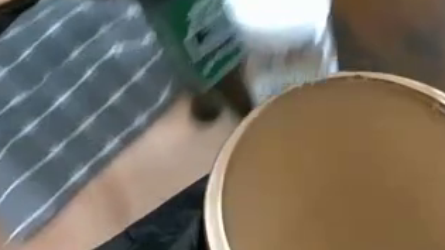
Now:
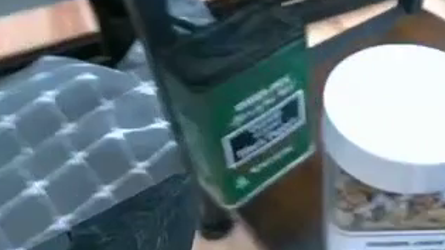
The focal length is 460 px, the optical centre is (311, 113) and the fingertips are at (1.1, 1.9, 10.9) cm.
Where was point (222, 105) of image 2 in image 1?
[180, 12]
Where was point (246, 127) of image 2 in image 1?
[201, 28]
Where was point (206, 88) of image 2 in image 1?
out of view
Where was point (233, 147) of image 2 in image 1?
[195, 45]
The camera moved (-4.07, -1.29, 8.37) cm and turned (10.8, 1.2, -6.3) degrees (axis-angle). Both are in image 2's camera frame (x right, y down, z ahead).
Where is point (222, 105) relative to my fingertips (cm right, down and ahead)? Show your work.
In image 1: (180, 12)
Lens distortion: small
Without the rotation = (180, 12) rotated by (-10.8, -1.2, 6.3) degrees = (180, 86)
Parallax in x = 180 - 222 = -42 px
Pixels from centre = 180 - 311 = -131 px
Depth = (focal length * move right - pixels from centre * move ahead) / parallax = (460 * (-4.07) - (-131) * 8.37) / (-42) = (-1872.2 - (-1096.47)) / (-42) = -775.73 / (-42) = 18.5 cm
Right of the camera = (x - centre x) * depth / focal length = (222 - 311) * 18.5 / 460 = -3.6 cm
Down from the camera = (y - centre y) * depth / focal length = (105 - 113) * 18.5 / 460 = -0.3 cm
From the fingertips = (right, down, depth) - fingertips = (-3.6, -0.3, 18.5) - (1.1, 1.9, 10.9) = (-4.7, -2.2, 7.6) cm
Between the fingers? no
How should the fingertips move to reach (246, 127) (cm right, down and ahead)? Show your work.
In image 1: (201, 28)
Lens distortion: small
Without the rotation = (201, 28) rotated by (-10.8, -1.2, 6.3) degrees = (198, 103)
Parallax in x = 198 - 246 = -48 px
Pixels from centre = 198 - 311 = -113 px
Depth = (focal length * move right - pixels from centre * move ahead) / parallax = (460 * (-4.07) - (-113) * 8.37) / (-48) = (-1872.2 - (-945.81)) / (-48) = -926.39 / (-48) = 19.3 cm
Right of the camera = (x - centre x) * depth / focal length = (246 - 311) * 19.3 / 460 = -2.7 cm
Down from the camera = (y - centre y) * depth / focal length = (127 - 113) * 19.3 / 460 = 0.6 cm
From the fingertips = (right, down, depth) - fingertips = (-2.7, 0.6, 19.3) - (1.1, 1.9, 10.9) = (-3.8, -1.3, 8.4) cm
Between the fingers? no
